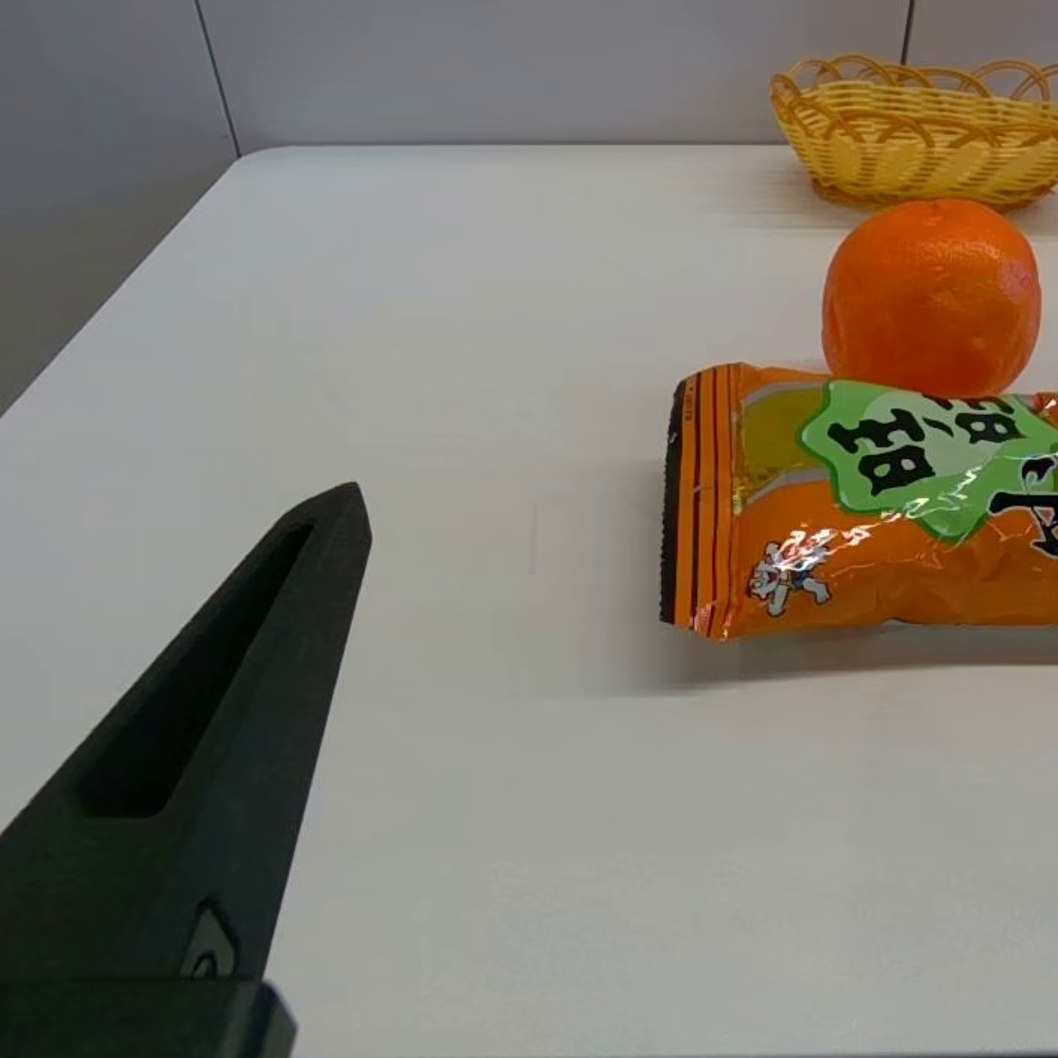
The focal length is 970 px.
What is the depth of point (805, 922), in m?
0.213
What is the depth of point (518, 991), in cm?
20.1
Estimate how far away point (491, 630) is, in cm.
28.0
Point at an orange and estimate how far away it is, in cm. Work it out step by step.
Location: (933, 297)
Edge pixels: (823, 290), (1041, 303)
Size in the image = √((1041 - 823)² + (303 - 290)²) = 218 px
Real size ≈ 7.3 cm
Depth = focal length × real size / size in the image = 970 × 7.3 / 218 = 32.5 cm
